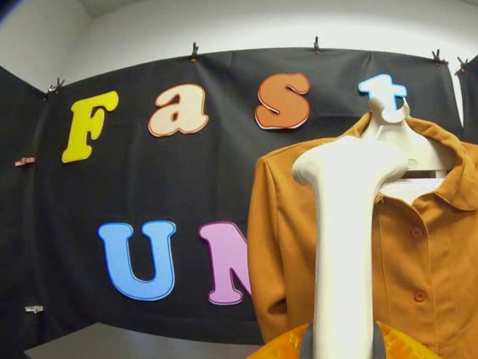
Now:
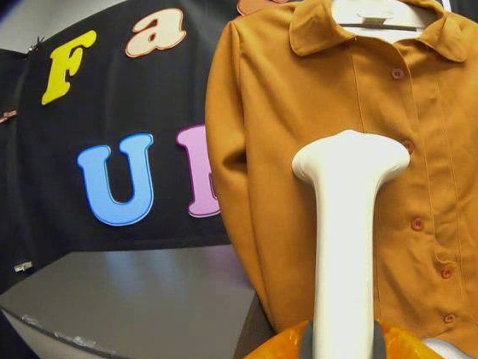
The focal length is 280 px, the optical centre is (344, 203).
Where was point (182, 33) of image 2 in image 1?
[204, 118]
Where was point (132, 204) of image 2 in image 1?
[154, 283]
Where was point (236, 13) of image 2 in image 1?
[257, 103]
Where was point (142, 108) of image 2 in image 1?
[165, 193]
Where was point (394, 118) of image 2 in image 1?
[411, 272]
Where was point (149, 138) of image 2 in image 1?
[172, 226]
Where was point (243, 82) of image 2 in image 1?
[282, 236]
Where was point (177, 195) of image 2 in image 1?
[198, 282]
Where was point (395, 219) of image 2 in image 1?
hidden
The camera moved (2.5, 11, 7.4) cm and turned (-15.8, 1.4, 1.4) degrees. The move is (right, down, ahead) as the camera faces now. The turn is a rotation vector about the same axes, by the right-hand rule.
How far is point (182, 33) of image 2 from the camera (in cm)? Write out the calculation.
Match in image 1: (204, 118)
Lens distortion: too large to triangulate
Estimated depth ≈ 65.3 cm
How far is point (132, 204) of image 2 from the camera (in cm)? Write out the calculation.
Match in image 1: (154, 283)
Lens distortion: too large to triangulate
Estimated depth ≈ 70.7 cm
